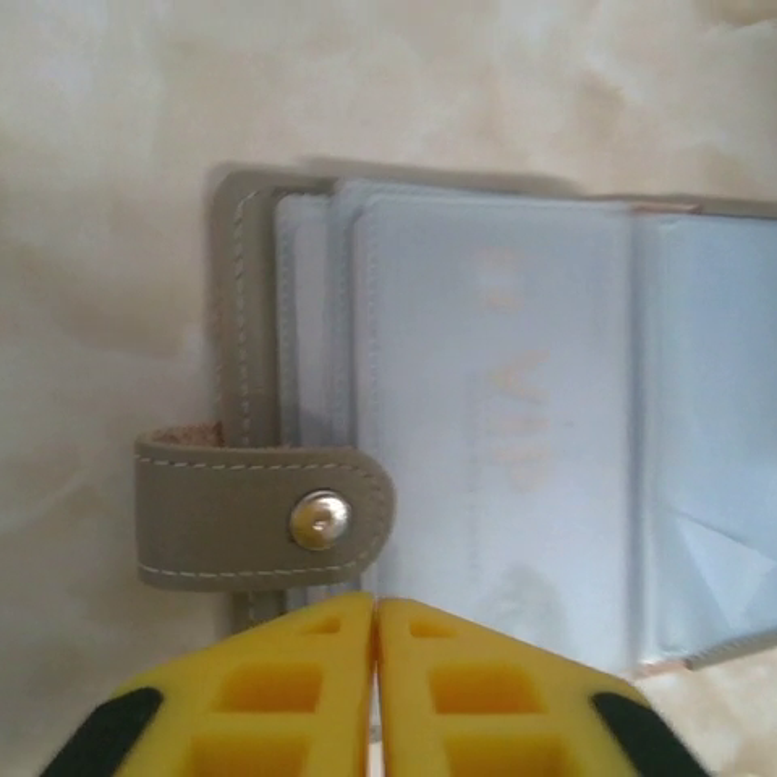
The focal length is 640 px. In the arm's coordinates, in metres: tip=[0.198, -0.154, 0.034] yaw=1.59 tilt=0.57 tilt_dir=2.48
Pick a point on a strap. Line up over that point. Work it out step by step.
Strap: at (214, 502)
Spot straight below the gripper: (325, 577)
Offset right in the picture ≈ -0.023 m
Offset up in the picture ≈ 0.017 m
Picture right, in the arm's axes = (cos(yaw), sin(yaw)) = (cos(1.59), sin(1.59)) = (-0.019, 1.000)
Picture up, in the arm's axes = (-sin(yaw), cos(yaw)) = (-1.000, -0.019)
Move = offset right · picture right + offset up · picture up = -0.023 · (-0.019, 1.000) + 0.017 · (-1.000, -0.019) = (-0.017, -0.023) m
Goal = tip + move = (0.198, -0.154) + (-0.017, -0.023) = (0.181, -0.177) m
Distance to move = √((-0.017)² + (-0.023)²) = 0.029 m
Lined up to begin with (within 0.02 m)? 0.029 ≥ 0.02, so no
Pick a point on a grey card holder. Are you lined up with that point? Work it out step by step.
Grey card holder: at (588, 420)
Spot straight below the gripper: (325, 577)
Offset right in the picture ≈ 0.050 m
Offset up in the picture ≈ 0.029 m
Picture right, in the arm's axes = (cos(yaw), sin(yaw)) = (cos(1.59), sin(1.59)) = (-0.019, 1.000)
Picture up, in the arm's axes = (-sin(yaw), cos(yaw)) = (-1.000, -0.019)
Move = offset right · picture right + offset up · picture up = 0.050 · (-0.019, 1.000) + 0.029 · (-1.000, -0.019) = (-0.030, 0.049) m
Goal = tip + move = (0.198, -0.154) + (-0.030, 0.049) = (0.168, -0.105) m
Distance to move = √((-0.030)² + 0.049²) = 0.057 m
Lined up (within 0.02 m)? 0.057 ≥ 0.02, so no
